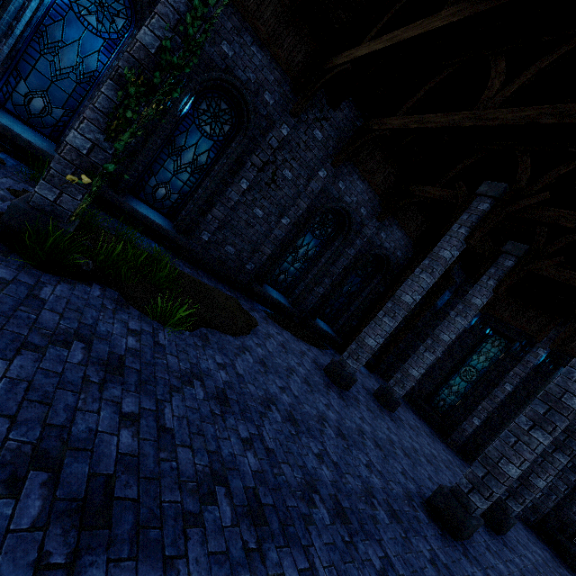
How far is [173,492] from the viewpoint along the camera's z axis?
95.9 inches

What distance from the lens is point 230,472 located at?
10.0 ft

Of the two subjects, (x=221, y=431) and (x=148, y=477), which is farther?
(x=221, y=431)

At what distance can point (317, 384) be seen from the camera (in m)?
7.41

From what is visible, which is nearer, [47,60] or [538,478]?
[47,60]

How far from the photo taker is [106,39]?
21.2ft

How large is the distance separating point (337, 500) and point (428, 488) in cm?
406

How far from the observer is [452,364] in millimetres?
13977

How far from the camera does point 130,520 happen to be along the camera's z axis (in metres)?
2.05

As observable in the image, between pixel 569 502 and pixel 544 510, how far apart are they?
837 millimetres

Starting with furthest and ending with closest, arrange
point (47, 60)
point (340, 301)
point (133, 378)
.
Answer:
point (340, 301)
point (47, 60)
point (133, 378)

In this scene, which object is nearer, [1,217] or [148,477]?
[148,477]

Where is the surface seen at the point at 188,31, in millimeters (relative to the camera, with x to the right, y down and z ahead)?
(-1291, -3324, 3738)

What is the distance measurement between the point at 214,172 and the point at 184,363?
5.89 metres

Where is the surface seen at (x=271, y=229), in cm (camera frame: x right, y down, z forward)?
(-56, -194, 963)

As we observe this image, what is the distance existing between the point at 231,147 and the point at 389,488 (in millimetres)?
8753

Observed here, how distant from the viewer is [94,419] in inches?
98.9

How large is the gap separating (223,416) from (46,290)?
2673 mm

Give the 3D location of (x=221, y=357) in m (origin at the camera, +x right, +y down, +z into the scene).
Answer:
(-1.17, 1.24, 5.10)

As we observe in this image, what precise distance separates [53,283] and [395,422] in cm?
994

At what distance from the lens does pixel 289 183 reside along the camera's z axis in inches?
362

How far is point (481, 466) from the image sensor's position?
548cm

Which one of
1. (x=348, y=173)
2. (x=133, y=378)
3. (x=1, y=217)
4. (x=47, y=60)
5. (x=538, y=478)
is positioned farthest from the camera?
(x=348, y=173)
